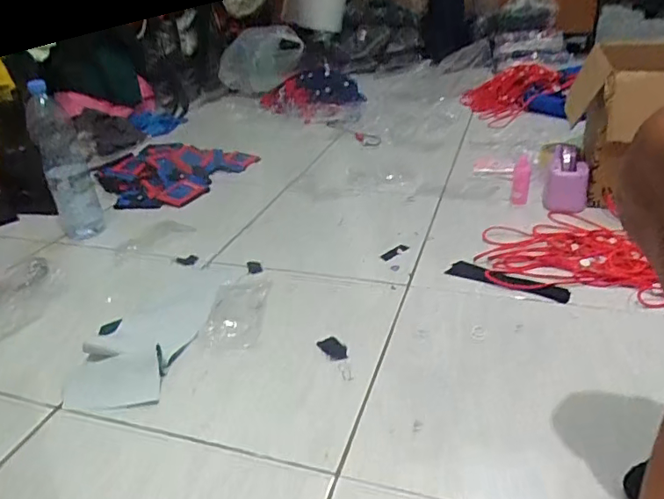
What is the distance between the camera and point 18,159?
131.4 centimetres

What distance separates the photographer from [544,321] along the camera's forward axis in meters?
0.797

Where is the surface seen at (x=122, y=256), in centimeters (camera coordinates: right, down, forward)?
(-41.6, 1.5, 103.0)

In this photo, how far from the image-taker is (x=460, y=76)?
2106 mm

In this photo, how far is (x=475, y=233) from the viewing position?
1.032 m

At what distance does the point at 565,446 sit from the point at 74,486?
22.12 inches

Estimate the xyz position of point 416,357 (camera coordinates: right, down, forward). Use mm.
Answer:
(121, 155, 740)

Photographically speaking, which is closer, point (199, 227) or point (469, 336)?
point (469, 336)

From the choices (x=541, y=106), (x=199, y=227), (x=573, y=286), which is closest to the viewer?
(x=573, y=286)

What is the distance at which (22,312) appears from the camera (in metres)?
0.853

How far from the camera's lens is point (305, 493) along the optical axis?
0.564 m

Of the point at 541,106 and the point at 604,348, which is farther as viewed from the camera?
the point at 541,106

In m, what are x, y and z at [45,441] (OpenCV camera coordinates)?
(-0.358, 0.239, 0.647)

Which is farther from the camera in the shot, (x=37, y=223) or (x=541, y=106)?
(x=541, y=106)

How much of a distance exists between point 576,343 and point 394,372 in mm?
274

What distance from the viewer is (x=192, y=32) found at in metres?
1.802

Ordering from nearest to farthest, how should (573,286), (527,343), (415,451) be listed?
(415,451), (527,343), (573,286)

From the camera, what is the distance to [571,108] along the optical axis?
1162 mm

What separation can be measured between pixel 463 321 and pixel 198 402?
405 mm

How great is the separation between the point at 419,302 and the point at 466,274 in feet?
0.426

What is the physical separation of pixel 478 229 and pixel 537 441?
0.509 m

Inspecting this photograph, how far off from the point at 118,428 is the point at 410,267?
550 mm

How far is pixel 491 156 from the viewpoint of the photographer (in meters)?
1.395
